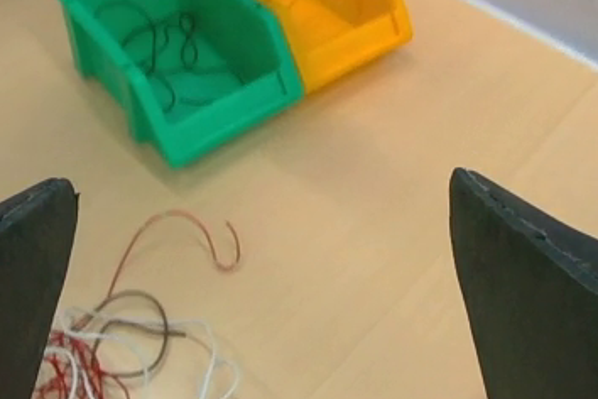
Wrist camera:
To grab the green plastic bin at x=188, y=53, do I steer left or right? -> left
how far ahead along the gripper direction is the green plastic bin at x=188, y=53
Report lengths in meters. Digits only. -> 0.320
